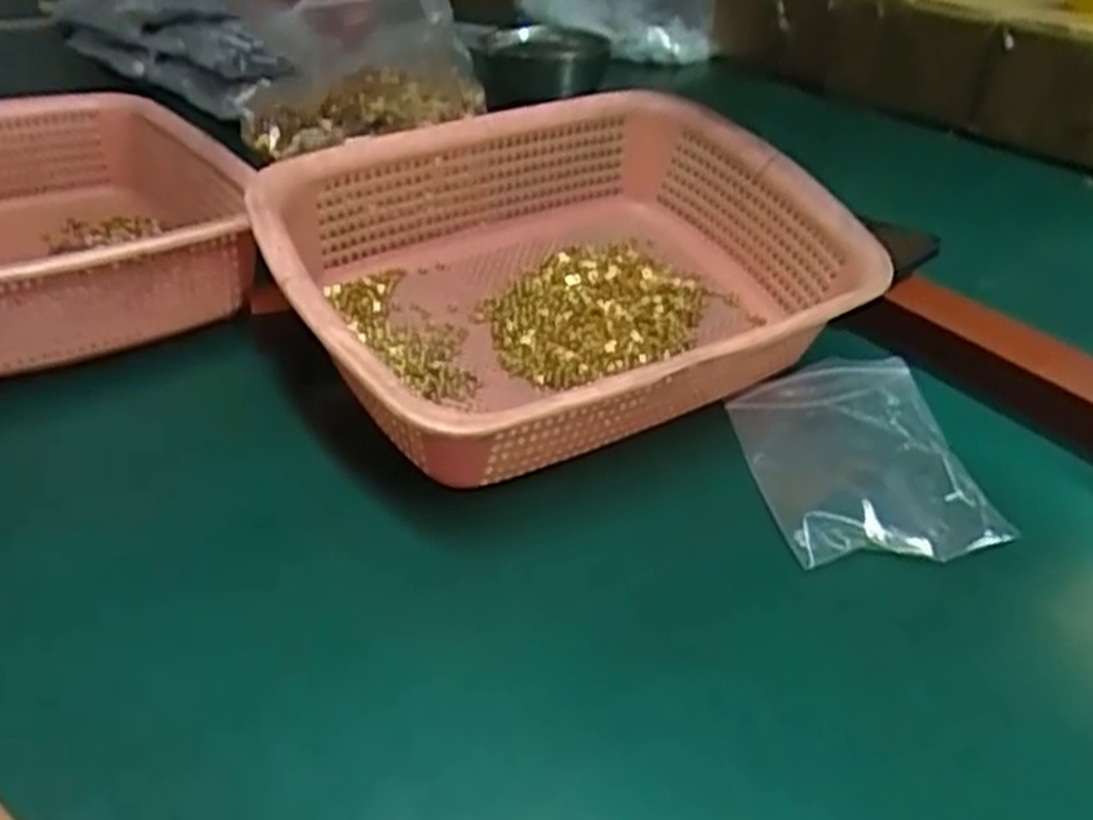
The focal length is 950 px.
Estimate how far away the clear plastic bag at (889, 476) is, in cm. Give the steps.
Endpoints: (833, 358), (936, 561)
True size ≈ 11.0 cm
Size in pixels = √((936 − 833)² + (561 − 358)²) = 228 px
Depth = focal length × true size ÷ size in pixels = 950 × 11.0 ÷ 228 = 45.8 cm
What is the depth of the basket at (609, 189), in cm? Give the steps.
Endpoints: (321, 344), (817, 181)
True size ≈ 28.2 cm
Size in pixels = √((817 − 321)² + (344 − 181)²) = 522 px
Depth = focal length × true size ÷ size in pixels = 950 × 28.2 ÷ 522 = 51.3 cm
